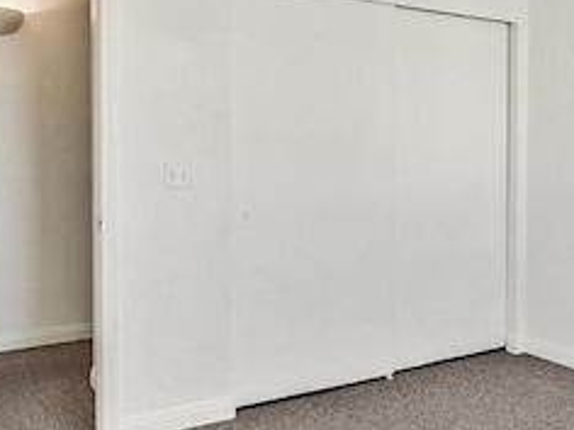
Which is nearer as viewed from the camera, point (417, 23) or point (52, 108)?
point (417, 23)

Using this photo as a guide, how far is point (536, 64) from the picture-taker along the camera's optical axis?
3898mm

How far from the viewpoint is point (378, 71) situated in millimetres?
3551

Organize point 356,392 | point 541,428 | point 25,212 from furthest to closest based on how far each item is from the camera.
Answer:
point 25,212
point 356,392
point 541,428

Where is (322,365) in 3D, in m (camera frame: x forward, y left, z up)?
(3.53, -0.19, -0.73)

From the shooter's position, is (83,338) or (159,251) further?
(83,338)

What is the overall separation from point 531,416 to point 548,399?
25cm

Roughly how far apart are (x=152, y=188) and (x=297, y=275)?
83cm

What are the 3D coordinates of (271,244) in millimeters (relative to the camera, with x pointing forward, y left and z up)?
(3366, 54, -131)

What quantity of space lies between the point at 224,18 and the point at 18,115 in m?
1.99

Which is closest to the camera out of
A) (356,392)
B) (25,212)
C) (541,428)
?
(541,428)

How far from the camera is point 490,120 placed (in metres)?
3.98

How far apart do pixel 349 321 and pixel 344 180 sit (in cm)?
71

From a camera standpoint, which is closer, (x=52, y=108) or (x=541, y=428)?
(x=541, y=428)

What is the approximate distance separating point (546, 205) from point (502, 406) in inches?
49.2

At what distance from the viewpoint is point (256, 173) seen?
10.9ft

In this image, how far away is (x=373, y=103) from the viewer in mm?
3558

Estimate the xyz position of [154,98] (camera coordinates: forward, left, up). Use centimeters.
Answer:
(302, 53, 49)

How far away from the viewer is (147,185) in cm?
304

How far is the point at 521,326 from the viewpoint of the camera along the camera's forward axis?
404 cm

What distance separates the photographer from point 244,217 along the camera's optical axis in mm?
3300

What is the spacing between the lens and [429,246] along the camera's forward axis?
3836 millimetres

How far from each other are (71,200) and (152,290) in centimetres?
190
